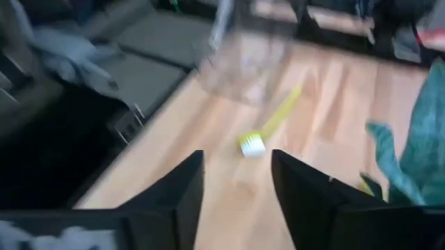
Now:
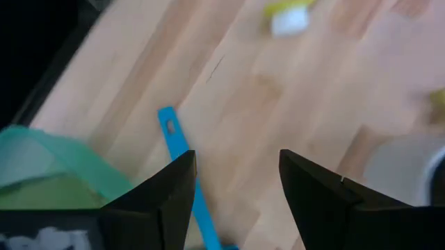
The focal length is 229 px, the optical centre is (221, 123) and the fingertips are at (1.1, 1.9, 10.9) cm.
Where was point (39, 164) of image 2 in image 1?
out of view
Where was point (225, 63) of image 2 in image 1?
[213, 176]
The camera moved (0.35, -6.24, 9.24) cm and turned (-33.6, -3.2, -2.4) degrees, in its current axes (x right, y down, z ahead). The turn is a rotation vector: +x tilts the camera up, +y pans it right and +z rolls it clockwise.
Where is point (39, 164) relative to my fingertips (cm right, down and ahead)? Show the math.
Match in image 1: out of view, so can't triangulate
Estimated depth ≈ 20.1 cm
Right of the camera ≈ -16.2 cm
Down from the camera ≈ 3.7 cm
Offset = (right, down, depth) - fingertips = (-16.2, 3.7, 20.1) - (1.1, 1.9, 10.9) = (-17.3, 1.8, 9.2) cm
Between the fingers? no
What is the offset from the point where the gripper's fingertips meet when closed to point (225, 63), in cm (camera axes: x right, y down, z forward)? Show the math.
Match in image 1: (213, 176)
Lens distortion: small
Without the rotation = (213, 176) rotated by (33.6, 3.2, 2.4) degrees = (227, 37)
Shift in y = 37 - 63 = -26 px
Pixels from centre = 37 - 123 = -86 px
Depth = (focal length * move down - pixels from centre * move ahead) / shift = (229 * (-6.24) - (-86) * 9.24) / (-26) = (-1428.96 - (-794.64)) / (-26) = -634.32 / (-26) = 24.4 cm
Right of the camera = (x - centre x) * depth / focal length = (225 - 221) * 24.4 / 229 = 0.4 cm
Down from the camera = (y - centre y) * depth / focal length = (63 - 123) * 24.4 / 229 = -6.4 cm
Offset = (right, down, depth) - fingertips = (0.4, -6.4, 24.4) - (1.1, 1.9, 10.9) = (-0.7, -8.3, 13.5) cm
Between the fingers? no
